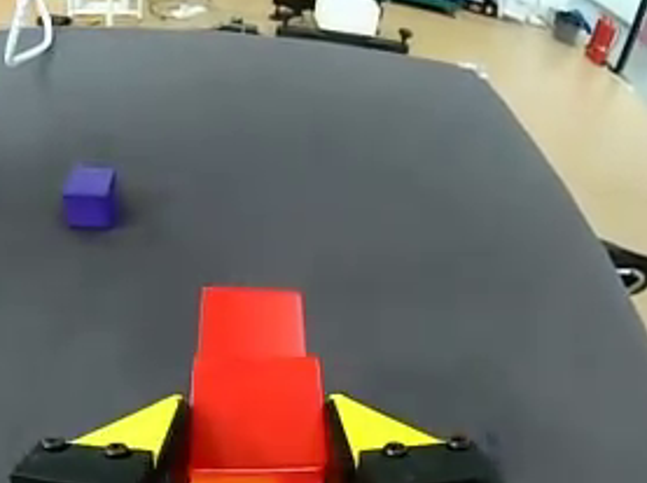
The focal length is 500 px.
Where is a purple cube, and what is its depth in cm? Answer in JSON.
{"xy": [89, 194], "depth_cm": 30.5}
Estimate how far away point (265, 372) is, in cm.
11.4
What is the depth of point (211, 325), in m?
0.14
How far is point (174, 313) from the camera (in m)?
0.28
